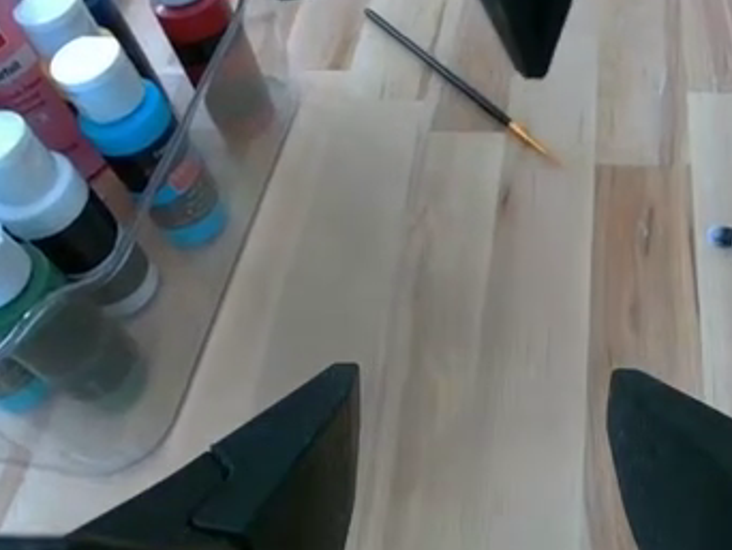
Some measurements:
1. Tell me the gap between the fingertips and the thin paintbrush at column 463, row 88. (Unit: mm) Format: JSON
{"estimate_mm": 283}
